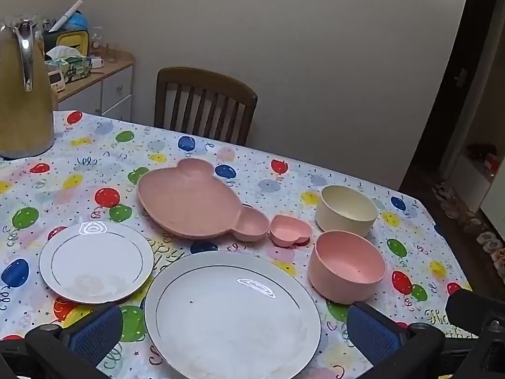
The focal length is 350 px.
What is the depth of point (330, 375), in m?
0.36
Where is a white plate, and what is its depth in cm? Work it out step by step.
Position in the image: (232, 321)
Opposite edges: (144, 309), (320, 335)
Size in the image = √((320 − 144)² + (335 − 309)²) = 178 px
True size ≈ 19.7 cm
Depth = focal length × true size / size in the image = 350 × 19.7 / 178 = 38.7 cm
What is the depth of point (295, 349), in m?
0.37
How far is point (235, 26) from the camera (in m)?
1.19
